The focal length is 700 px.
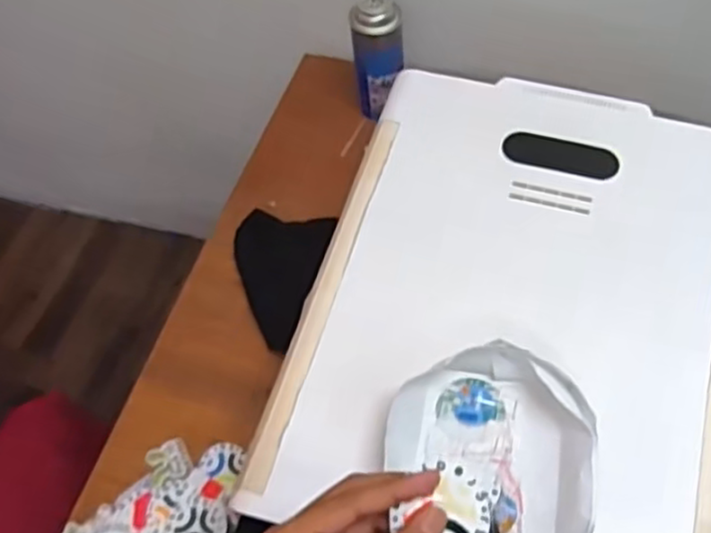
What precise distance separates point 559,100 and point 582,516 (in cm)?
44.9

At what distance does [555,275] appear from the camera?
66.1 centimetres

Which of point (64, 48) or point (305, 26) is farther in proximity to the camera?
point (305, 26)

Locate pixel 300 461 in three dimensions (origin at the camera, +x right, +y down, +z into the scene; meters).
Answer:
(-0.045, 0.165, 0.601)

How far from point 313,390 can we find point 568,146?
0.366 meters

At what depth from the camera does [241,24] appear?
1.954 metres

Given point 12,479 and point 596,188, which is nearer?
point 596,188

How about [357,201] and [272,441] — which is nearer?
[272,441]

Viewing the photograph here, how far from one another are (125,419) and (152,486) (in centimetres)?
8.8

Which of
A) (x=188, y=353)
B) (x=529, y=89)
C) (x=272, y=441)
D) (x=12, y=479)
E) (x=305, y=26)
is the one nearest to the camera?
(x=272, y=441)

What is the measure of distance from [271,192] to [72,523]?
0.444 metres

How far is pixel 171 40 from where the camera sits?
190.1 centimetres

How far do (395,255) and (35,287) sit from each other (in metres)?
1.428

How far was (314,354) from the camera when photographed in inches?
25.40

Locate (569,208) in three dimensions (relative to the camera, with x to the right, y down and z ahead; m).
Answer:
(0.218, -0.059, 0.688)

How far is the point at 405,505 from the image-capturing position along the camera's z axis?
39.1 cm

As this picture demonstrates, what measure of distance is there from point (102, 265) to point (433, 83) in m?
1.331

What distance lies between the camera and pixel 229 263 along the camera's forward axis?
34.70 inches

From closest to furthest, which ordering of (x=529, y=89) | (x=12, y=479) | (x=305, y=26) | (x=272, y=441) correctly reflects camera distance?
(x=272, y=441), (x=529, y=89), (x=12, y=479), (x=305, y=26)

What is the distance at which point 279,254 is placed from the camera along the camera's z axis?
0.883 m

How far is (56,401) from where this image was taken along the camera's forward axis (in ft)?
3.588

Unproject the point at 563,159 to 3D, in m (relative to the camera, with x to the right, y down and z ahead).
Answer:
(0.219, -0.113, 0.713)

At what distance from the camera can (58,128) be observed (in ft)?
6.155
